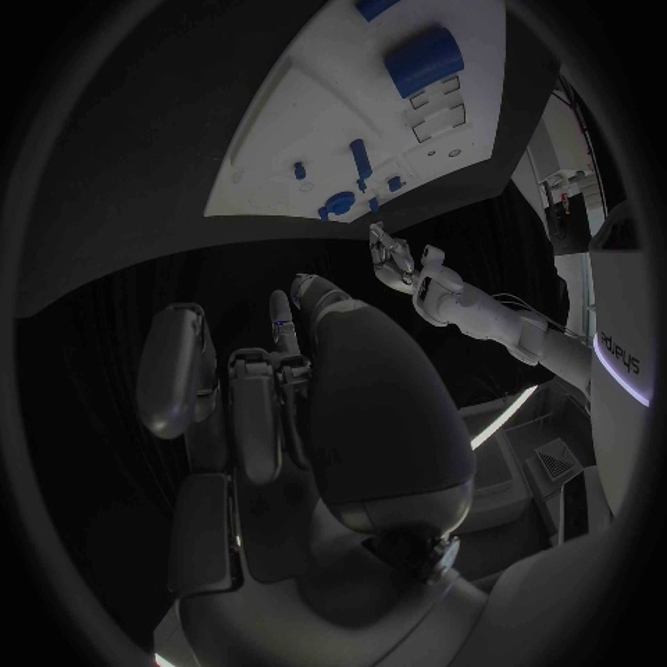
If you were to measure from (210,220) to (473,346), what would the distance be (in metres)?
1.315

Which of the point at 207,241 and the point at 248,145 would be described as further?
the point at 207,241

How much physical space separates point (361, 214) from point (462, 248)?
34.17 inches

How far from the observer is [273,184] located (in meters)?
0.227

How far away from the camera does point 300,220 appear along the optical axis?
38.5 cm

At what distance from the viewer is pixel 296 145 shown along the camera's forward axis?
0.158 meters

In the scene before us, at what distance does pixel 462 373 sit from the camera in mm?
1001

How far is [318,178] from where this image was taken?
23.2 cm

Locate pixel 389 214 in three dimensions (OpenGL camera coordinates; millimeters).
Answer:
(188, 293, -515)

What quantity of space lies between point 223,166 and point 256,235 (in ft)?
0.724

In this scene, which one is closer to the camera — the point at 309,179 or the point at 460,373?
the point at 309,179

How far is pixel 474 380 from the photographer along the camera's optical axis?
3.288 feet

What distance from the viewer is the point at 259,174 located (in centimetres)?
19.5

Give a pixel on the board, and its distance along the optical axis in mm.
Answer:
(321, 125), 141 mm

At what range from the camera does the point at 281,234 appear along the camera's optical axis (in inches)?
16.50

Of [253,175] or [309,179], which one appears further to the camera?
[309,179]

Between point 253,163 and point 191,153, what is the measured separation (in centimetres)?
6.9

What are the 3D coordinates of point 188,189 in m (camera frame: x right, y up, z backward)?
(-0.176, 0.143, -0.166)
